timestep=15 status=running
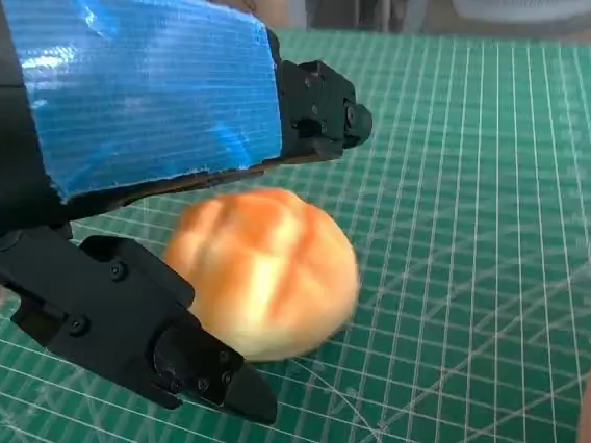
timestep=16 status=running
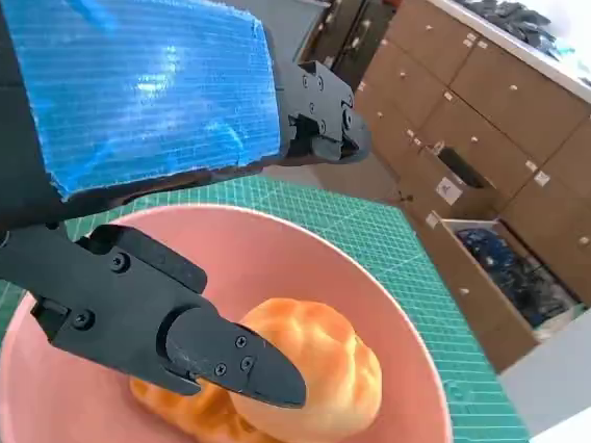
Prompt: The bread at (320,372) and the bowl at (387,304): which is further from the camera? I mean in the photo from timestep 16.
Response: It's the bowl.

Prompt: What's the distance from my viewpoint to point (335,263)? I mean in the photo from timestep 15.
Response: Somewhere near 5.9 inches.

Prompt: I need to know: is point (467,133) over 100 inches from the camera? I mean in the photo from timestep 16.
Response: no

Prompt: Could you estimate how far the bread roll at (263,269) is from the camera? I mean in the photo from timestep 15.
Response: Its depth is about 5.6 inches.

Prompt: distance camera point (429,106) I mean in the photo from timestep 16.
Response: It's about 80.9 inches away.

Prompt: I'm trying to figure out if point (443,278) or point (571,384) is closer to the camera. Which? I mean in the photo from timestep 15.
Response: Point (571,384) is in front.

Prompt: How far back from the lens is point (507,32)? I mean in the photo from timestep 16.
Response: It's about 77.0 inches away.

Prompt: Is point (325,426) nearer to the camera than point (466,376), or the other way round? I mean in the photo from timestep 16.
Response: Pretty sure it's point (325,426).

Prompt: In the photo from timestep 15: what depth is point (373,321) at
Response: It's about 6.8 inches away.

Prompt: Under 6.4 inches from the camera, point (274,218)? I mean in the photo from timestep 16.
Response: no

